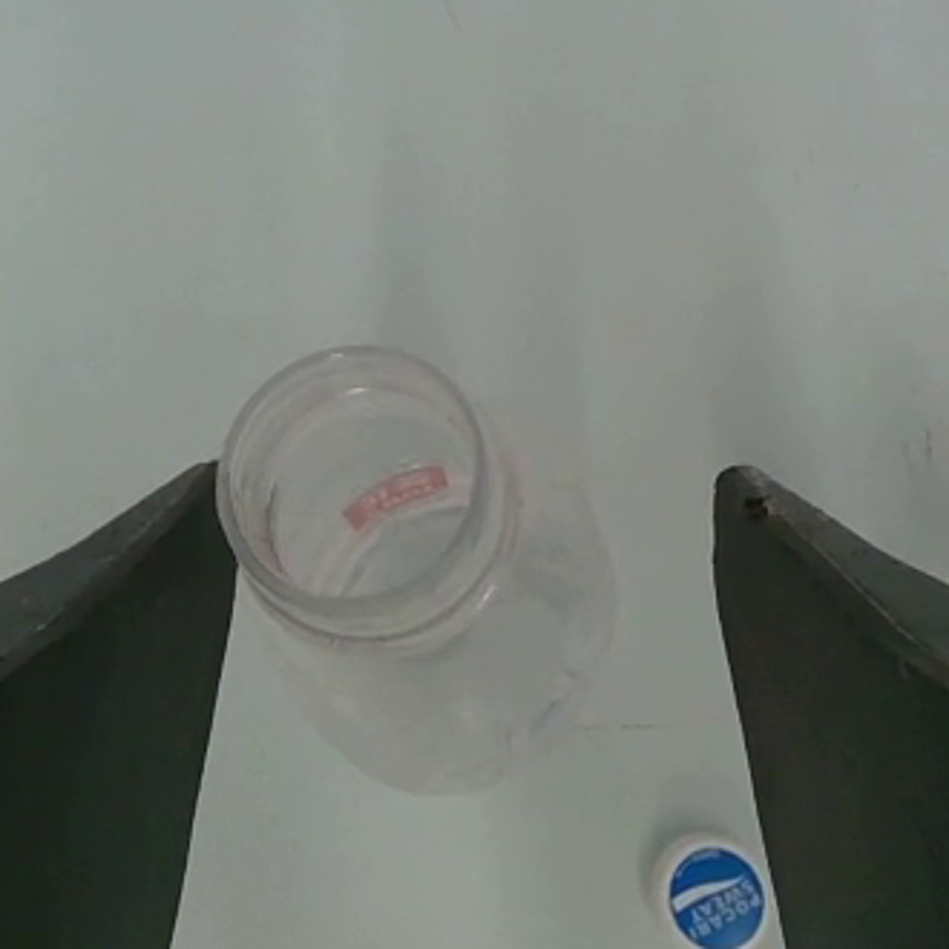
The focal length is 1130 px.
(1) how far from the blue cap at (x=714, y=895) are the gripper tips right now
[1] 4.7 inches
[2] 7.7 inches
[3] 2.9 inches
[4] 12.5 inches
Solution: 2
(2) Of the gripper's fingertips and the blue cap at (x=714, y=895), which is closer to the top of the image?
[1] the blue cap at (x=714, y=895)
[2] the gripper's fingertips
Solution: 2
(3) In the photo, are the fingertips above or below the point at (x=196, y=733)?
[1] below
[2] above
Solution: 2
